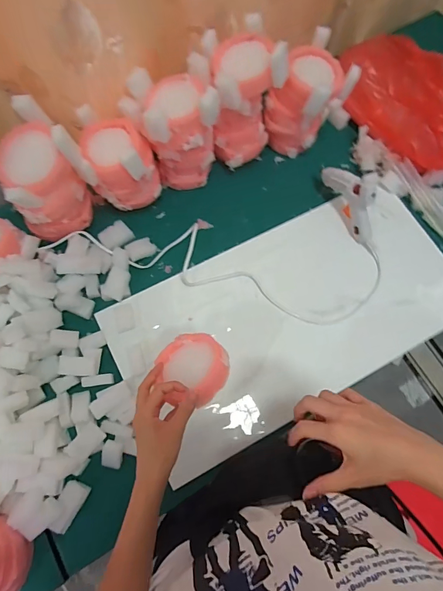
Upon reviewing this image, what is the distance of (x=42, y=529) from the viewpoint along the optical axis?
0.493 metres

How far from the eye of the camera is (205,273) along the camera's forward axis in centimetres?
63.2

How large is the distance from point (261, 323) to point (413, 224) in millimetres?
341

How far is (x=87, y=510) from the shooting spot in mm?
523

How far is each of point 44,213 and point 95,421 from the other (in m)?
0.317

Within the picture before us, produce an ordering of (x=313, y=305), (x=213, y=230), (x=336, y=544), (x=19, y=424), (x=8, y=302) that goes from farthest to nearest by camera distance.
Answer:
1. (x=213, y=230)
2. (x=313, y=305)
3. (x=8, y=302)
4. (x=19, y=424)
5. (x=336, y=544)

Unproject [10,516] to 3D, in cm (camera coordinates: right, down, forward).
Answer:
(-27.5, 28.8, 48.2)

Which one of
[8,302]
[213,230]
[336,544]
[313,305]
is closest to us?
[336,544]

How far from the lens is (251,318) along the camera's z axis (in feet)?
2.058

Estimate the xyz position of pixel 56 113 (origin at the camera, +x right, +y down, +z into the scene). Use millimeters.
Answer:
(-275, -303, 616)

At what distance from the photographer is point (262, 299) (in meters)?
0.634

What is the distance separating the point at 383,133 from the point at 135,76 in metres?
0.470

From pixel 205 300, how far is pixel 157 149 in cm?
26.1

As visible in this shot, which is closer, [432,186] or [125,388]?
[125,388]

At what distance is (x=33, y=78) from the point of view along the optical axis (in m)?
0.562

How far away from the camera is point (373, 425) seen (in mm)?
347

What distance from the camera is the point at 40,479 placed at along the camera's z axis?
1.617 feet

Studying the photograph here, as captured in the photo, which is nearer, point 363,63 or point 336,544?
point 336,544

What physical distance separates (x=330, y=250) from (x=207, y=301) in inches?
9.28

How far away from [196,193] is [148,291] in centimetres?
21.6

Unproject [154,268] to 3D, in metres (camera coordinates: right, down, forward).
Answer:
(-0.119, -0.048, 0.653)

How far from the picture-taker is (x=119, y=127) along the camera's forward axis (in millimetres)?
588

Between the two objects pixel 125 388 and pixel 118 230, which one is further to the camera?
pixel 118 230
